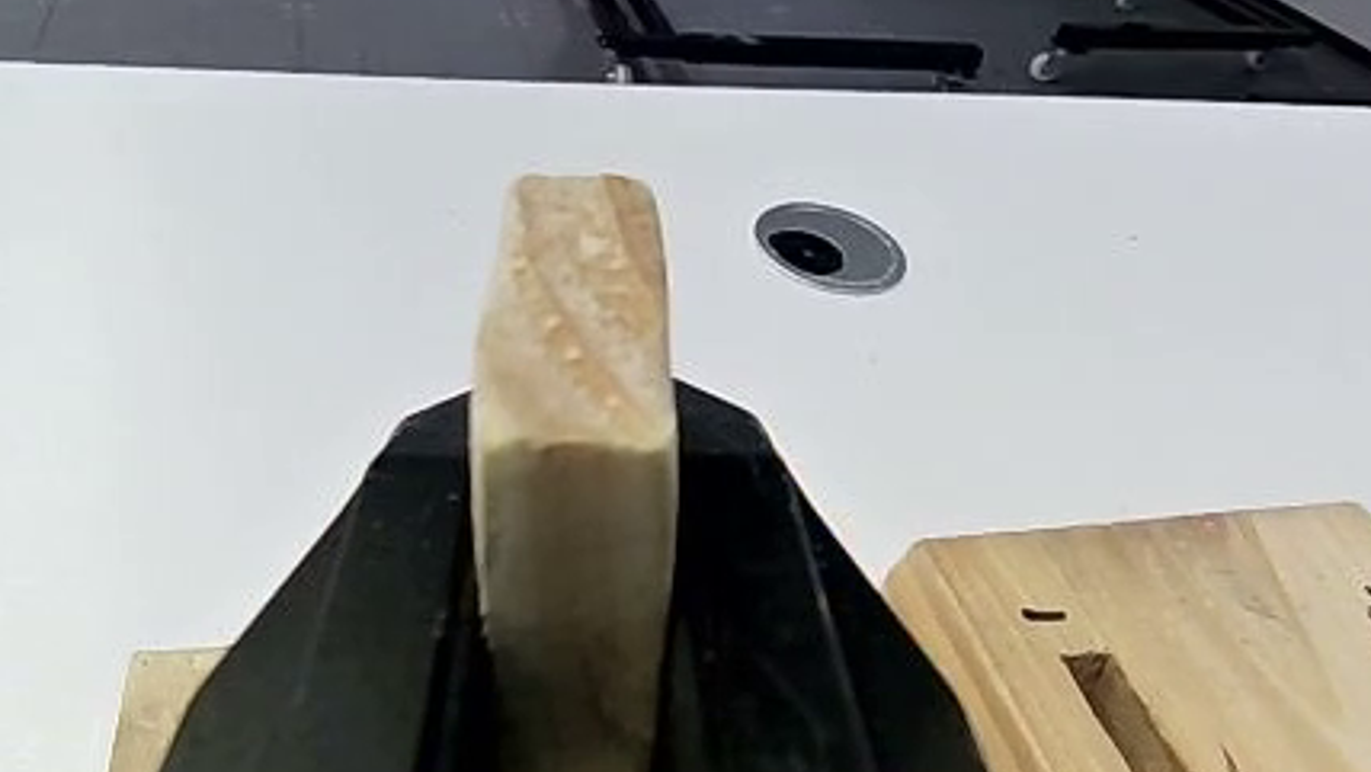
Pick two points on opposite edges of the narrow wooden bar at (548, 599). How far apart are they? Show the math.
True size ≈ 1.3 cm
Opposite edges: (465, 598), (667, 602)
Size in pixels = √((667 − 465)² + (602 − 598)²) = 202 px
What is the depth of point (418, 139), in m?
0.396
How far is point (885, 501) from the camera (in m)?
0.280
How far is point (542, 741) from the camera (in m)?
0.068
